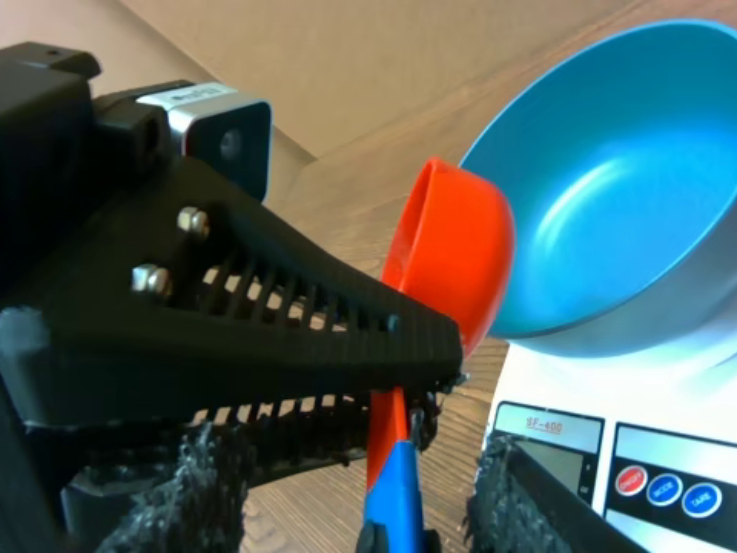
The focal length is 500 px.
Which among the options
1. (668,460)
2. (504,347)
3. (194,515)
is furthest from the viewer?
(504,347)

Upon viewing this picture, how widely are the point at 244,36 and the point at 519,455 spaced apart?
0.756 m

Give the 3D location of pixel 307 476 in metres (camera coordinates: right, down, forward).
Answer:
(-0.054, 0.179, 0.445)

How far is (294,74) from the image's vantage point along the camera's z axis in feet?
2.422

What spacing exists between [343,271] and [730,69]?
19.9 cm

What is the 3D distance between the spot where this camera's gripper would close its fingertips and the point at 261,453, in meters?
0.022

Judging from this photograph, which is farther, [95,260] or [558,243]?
[558,243]

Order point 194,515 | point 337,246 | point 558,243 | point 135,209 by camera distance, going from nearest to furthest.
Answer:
point 194,515
point 135,209
point 558,243
point 337,246

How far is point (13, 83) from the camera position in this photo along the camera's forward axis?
8.1cm

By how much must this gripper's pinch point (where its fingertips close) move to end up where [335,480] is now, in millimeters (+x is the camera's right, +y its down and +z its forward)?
(-27, 134, 317)

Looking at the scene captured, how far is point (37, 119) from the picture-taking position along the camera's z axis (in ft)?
0.260

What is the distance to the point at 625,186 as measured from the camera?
0.906 feet

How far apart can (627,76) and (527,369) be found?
16.6cm

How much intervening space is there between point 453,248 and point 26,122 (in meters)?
0.085

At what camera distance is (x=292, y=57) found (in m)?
0.707

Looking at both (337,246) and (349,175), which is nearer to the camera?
(337,246)

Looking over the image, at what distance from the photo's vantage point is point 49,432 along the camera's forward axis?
0.277 ft

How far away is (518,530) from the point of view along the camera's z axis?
0.072 m

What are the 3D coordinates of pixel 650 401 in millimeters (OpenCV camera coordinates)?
(129, 57, 227)

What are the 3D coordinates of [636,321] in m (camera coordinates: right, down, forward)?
(0.099, 0.017, 0.182)

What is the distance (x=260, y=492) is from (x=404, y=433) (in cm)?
45.9

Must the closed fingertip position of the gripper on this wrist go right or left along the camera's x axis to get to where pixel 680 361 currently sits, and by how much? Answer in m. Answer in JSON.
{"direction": "right", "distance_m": 0.134}

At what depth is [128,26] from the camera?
761 mm

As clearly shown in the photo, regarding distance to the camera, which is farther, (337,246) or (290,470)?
(337,246)

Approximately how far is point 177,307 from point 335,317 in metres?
0.032

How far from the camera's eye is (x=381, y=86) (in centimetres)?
68.1

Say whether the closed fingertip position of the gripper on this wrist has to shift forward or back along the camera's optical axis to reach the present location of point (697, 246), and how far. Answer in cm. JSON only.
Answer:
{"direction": "forward", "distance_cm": 6.5}
